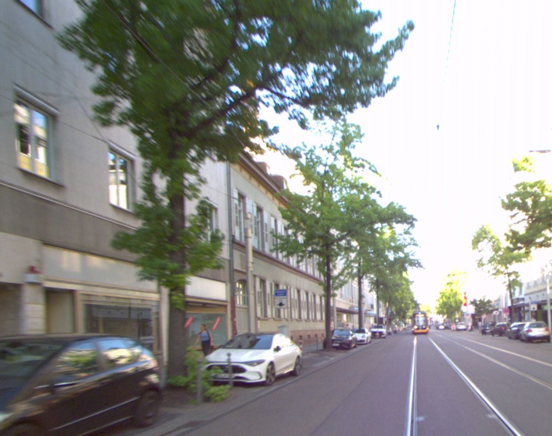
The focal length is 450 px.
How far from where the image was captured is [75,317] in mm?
14613

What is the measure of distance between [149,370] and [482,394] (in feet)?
22.0

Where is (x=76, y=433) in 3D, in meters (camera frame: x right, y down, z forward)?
(-2.60, 2.93, 6.68)

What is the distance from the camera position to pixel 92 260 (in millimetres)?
15757

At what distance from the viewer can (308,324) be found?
129 feet

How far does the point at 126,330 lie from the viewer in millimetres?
18951

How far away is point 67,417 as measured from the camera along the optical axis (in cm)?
647

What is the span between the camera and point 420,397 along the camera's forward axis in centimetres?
909

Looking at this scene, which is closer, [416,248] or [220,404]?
[220,404]

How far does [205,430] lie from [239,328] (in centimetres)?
1821

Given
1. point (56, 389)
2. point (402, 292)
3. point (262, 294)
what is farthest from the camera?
point (402, 292)

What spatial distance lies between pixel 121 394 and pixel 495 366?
38.7 ft

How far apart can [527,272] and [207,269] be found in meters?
47.4

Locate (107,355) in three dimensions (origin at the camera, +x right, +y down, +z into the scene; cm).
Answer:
(-248, 218, 782)

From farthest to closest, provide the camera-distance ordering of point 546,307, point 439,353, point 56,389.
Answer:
point 546,307 > point 439,353 > point 56,389

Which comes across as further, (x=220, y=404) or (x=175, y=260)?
(x=175, y=260)

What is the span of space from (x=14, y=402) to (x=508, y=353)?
18.9 metres

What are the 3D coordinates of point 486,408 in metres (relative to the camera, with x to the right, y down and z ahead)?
(3.85, 3.47, 7.32)

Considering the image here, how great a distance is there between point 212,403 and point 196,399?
1.31 ft

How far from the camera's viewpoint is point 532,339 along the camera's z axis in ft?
86.3

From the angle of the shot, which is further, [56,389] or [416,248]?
[416,248]

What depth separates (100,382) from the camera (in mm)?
7236

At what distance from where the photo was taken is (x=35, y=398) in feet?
20.4
